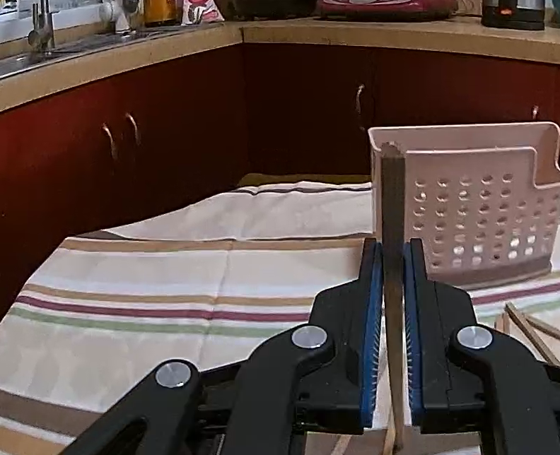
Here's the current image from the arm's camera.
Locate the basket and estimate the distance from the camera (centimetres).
468,205, 34.2cm
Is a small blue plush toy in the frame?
nope
